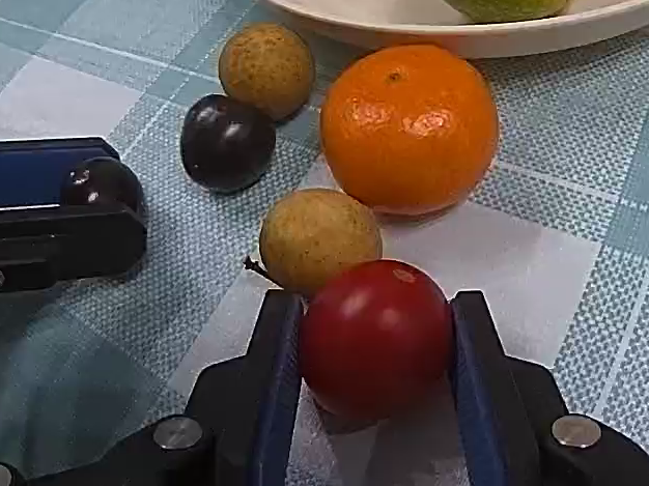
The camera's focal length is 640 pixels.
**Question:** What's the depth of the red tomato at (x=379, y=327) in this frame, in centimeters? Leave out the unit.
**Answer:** 11

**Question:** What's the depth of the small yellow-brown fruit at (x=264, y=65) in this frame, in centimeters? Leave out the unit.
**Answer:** 16

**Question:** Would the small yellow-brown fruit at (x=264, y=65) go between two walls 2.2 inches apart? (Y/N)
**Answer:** Y

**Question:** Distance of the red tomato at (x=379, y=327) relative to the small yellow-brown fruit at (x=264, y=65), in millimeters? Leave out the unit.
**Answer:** 82

